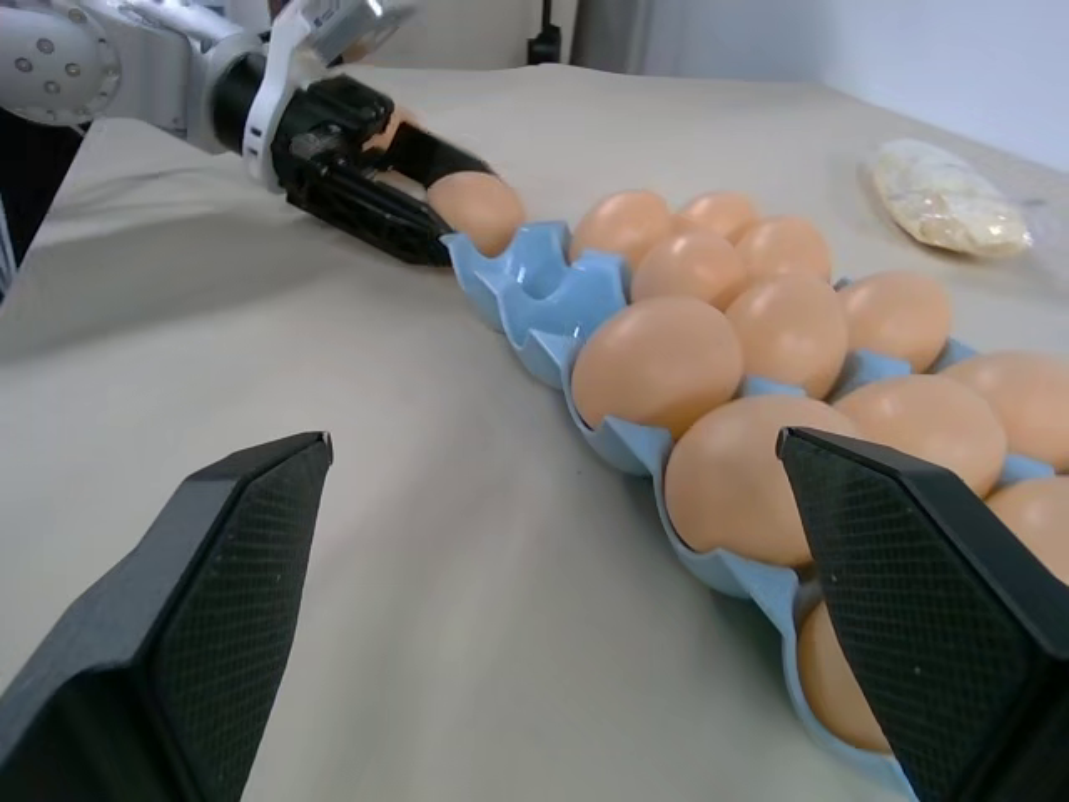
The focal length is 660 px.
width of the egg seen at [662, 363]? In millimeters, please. 46 mm.
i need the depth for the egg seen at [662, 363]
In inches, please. 7.2 in.
